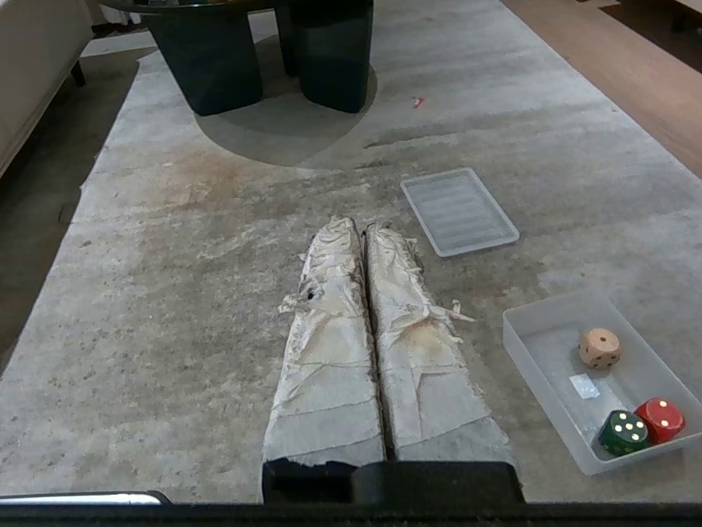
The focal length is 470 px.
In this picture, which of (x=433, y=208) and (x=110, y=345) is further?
(x=433, y=208)

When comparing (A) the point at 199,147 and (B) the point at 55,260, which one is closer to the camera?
(B) the point at 55,260

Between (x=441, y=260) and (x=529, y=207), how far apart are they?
0.864 ft

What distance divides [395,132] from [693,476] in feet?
3.316

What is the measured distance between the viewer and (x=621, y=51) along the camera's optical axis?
5.221 ft

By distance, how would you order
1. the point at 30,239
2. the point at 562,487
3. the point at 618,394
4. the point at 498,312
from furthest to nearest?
1. the point at 30,239
2. the point at 498,312
3. the point at 618,394
4. the point at 562,487

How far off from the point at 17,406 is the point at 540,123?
55.28 inches

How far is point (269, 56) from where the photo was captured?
177.7 centimetres

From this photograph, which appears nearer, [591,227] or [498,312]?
[498,312]

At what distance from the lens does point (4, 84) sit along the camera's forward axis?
1.152m

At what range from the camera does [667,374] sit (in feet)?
2.358

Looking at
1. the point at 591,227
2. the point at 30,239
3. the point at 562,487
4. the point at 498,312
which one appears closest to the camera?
the point at 562,487

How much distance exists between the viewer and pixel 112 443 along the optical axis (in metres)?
0.762

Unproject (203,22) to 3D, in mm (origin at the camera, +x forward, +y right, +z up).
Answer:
(1277, -412, 670)

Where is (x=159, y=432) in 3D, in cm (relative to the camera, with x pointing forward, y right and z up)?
(77.2, -32.5, -28.7)

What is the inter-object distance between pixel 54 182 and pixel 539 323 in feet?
4.377

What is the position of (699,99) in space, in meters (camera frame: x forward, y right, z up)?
(1.360, 0.962, 0.455)

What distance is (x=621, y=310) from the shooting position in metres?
0.883

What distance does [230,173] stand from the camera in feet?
4.185

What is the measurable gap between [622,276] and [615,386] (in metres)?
0.253

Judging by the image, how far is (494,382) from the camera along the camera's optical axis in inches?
31.39

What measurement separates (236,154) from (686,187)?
1.121 metres

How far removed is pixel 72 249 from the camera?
110.5cm
